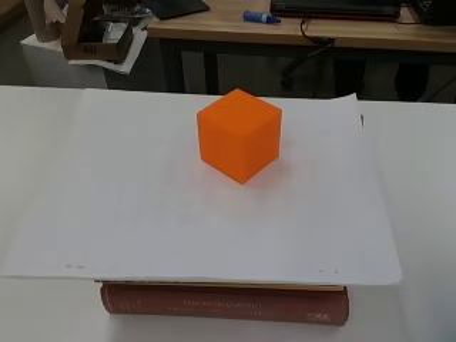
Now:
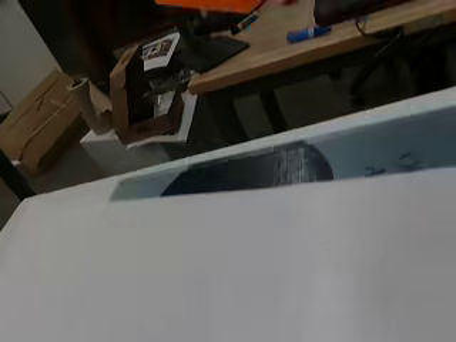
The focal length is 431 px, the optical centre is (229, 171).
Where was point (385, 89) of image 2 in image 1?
[310, 82]
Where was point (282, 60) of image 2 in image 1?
[235, 33]
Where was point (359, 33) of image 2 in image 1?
[301, 33]
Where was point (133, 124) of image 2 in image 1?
[80, 43]
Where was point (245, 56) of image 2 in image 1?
[203, 18]
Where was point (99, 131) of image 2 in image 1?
[41, 38]
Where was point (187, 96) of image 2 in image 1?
[137, 31]
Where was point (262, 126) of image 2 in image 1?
[200, 81]
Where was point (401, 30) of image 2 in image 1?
[332, 42]
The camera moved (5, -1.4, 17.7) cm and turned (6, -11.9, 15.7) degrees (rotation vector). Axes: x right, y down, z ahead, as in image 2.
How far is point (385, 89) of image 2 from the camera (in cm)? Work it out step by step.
Match in image 1: (310, 82)
Lens distortion: small
Corrected for the turn = (310, 82) rotated by (-6, 11.9, -15.7) degrees = (381, 92)
Shift in x = 381 - 385 = -4 px, too small to triangulate
Depth ≈ 218.0 cm
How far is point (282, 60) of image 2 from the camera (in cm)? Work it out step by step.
Match in image 1: (235, 33)
Lens distortion: small
Corrected for the turn = (235, 33) rotated by (-6, 11.9, -15.7) degrees = (292, 70)
Shift in x = 292 - 282 = 10 px
Pixels from centre = 292 - 229 = 63 px
Depth = (focal length × move right - pixels from centre × move ahead) / shift = (431 × 5 - 63 × 17.7) / 10 = (2155 - 1115.1) / 10 = 1039.9 / 10 = 104.0 cm
